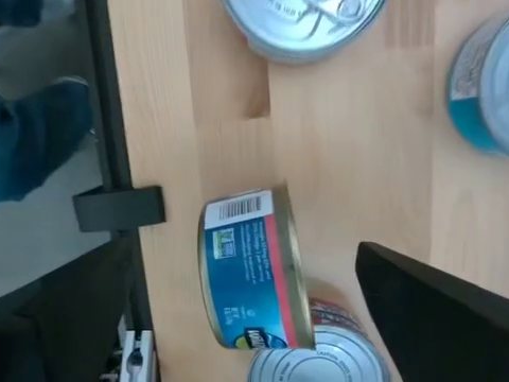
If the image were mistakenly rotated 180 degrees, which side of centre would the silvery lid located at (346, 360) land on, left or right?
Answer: Left
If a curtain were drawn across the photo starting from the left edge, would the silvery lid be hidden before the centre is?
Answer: No
